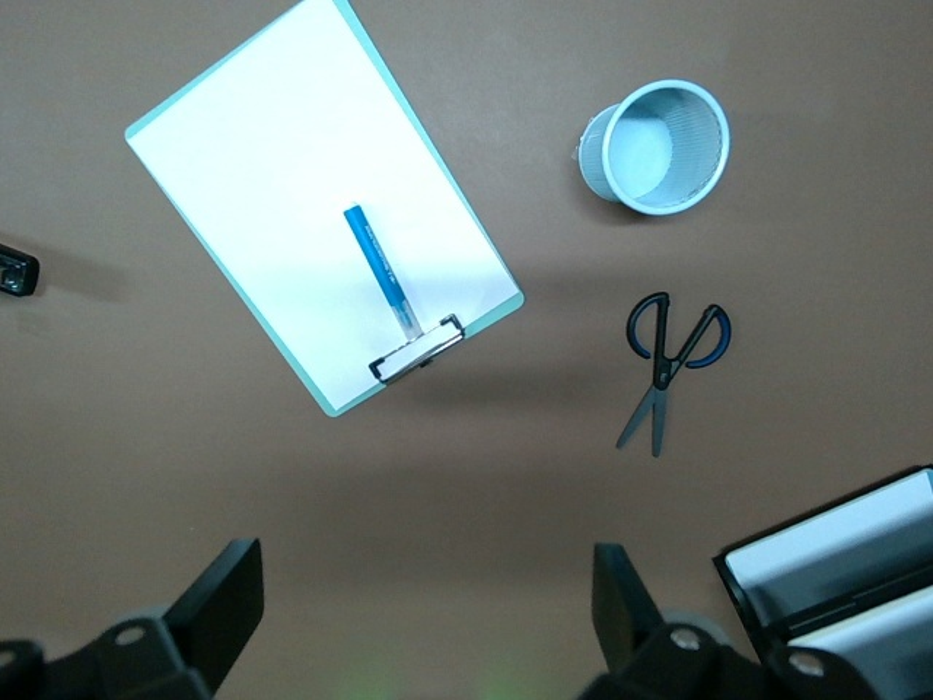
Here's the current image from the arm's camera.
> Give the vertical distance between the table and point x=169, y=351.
0.000 m
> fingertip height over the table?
0.374 m
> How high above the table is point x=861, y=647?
0.124 m
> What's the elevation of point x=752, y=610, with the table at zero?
0.045 m
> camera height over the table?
0.515 m
